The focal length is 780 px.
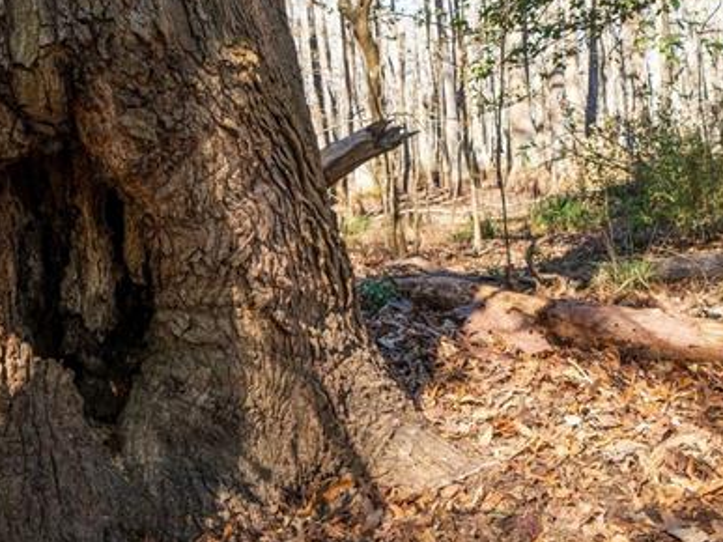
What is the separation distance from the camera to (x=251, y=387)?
7.95ft

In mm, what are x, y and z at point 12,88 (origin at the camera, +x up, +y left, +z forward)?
(488, 934, 2003)

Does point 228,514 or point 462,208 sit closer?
point 228,514

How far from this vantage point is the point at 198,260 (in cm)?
234

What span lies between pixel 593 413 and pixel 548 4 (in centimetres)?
367

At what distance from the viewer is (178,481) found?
2339mm

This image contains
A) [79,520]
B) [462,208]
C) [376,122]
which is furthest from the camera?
[462,208]

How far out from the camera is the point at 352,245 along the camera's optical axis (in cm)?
796

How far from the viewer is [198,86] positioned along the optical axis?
2.22 metres

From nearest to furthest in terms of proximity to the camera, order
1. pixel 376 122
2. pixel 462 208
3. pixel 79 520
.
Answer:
1. pixel 79 520
2. pixel 376 122
3. pixel 462 208

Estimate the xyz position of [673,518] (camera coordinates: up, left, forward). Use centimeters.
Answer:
(-69, -87, 230)

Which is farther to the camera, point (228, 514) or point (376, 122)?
point (376, 122)

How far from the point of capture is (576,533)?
2261mm

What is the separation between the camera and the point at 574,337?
367 cm

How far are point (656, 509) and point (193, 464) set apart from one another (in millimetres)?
1370

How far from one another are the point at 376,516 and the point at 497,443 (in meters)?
0.62

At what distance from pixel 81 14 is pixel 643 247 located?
518 cm

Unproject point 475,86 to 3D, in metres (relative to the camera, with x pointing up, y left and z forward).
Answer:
(1.45, -0.87, 6.06)

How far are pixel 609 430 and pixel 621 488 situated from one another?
413 millimetres

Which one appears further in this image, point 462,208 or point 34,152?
point 462,208

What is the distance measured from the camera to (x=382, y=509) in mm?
2439

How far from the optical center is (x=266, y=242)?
240 cm

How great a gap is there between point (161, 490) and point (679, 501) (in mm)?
1532
